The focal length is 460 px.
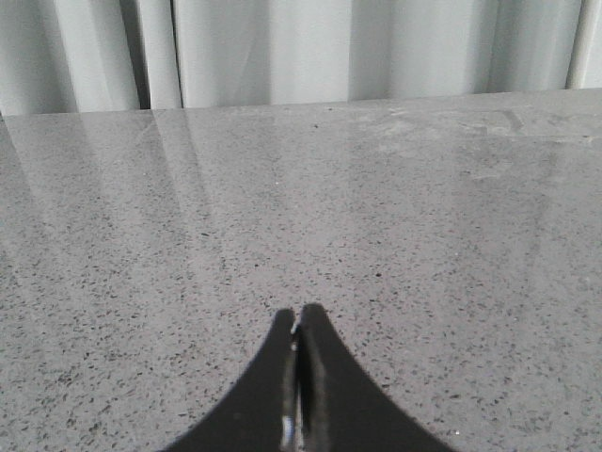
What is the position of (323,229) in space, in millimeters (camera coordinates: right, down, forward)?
(18, 10, 323)

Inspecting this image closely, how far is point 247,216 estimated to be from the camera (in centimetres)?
34.8

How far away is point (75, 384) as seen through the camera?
0.209 metres

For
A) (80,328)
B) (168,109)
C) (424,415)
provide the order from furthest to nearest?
(168,109) > (80,328) > (424,415)

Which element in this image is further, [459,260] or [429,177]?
[429,177]

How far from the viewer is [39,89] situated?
0.656 m

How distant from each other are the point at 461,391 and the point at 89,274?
22.1cm

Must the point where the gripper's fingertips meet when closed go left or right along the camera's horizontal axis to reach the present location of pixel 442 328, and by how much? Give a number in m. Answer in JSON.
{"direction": "right", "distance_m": 0.068}

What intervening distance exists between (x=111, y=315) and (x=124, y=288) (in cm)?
2.5

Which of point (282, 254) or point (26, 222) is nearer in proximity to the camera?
point (282, 254)

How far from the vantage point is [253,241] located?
313 millimetres

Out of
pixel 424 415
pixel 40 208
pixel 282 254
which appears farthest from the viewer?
pixel 40 208

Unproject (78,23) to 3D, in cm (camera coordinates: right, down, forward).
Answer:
(-27.9, -24.4, 59.5)

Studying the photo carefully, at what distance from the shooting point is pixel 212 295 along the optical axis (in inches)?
10.33

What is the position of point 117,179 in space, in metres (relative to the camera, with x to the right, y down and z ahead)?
(-0.166, -0.033, 0.427)

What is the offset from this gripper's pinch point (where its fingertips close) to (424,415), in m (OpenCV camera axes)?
(0.048, 0.048, 0.070)

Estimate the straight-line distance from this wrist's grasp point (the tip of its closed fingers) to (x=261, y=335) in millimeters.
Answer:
120

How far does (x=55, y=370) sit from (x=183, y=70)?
485mm

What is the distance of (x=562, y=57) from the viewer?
0.621 m

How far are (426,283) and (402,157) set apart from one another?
0.665 ft

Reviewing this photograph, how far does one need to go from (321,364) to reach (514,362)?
159 millimetres

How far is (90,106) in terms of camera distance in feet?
2.135

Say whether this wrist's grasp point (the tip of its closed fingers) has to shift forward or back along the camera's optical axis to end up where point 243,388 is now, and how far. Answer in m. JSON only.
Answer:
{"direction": "back", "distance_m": 0.039}

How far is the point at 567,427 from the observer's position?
0.178m

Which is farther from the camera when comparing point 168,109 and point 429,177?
point 168,109

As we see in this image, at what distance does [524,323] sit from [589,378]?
0.124ft

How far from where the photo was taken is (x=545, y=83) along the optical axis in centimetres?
63.3
